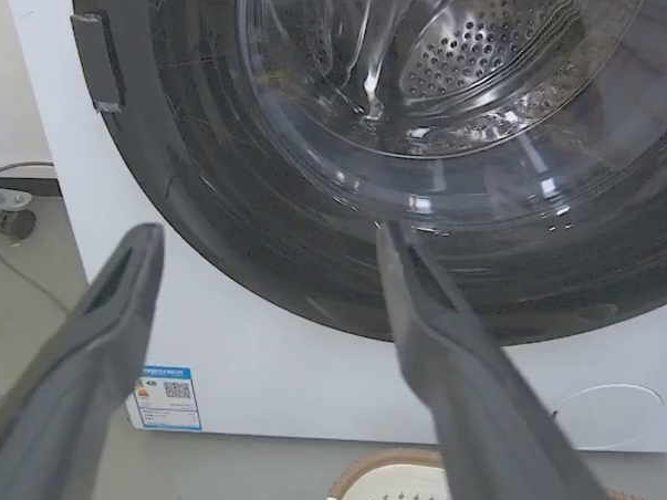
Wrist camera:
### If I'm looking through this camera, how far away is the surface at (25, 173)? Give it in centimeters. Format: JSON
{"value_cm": 100.4}

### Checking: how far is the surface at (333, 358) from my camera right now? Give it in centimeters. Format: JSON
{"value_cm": 52.7}

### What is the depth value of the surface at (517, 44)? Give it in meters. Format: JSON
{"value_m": 0.387}

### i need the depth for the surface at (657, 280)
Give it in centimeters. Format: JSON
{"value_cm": 40.1}

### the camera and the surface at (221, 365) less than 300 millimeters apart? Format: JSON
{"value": false}

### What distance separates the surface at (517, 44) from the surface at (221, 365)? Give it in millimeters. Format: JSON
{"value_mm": 385}

